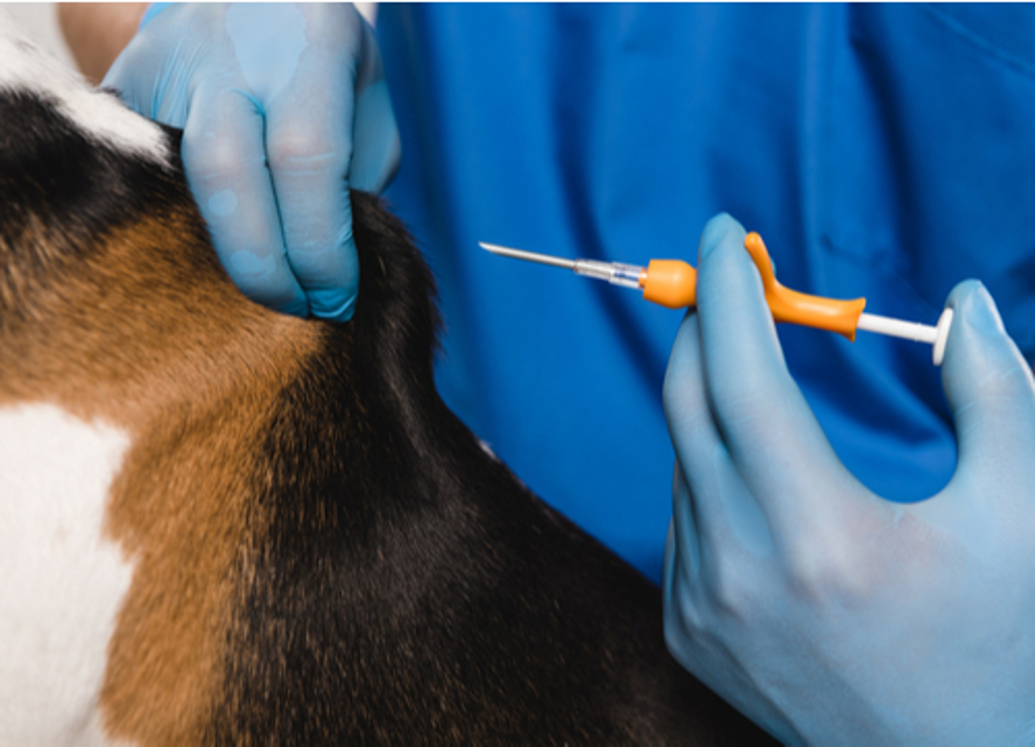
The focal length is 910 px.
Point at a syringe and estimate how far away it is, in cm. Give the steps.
Location: (781, 299)
Endpoints: (479, 245), (947, 332)
Span in pixels = √((947 − 479)² + (332 − 245)²) = 476 px
Real span ≈ 12.3 cm
Depth = focal length × real span ÷ span in pixels = 910 × 12.3 ÷ 476 = 23.5 cm
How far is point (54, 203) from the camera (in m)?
0.18
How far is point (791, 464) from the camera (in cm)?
21.4
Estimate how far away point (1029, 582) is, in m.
0.21
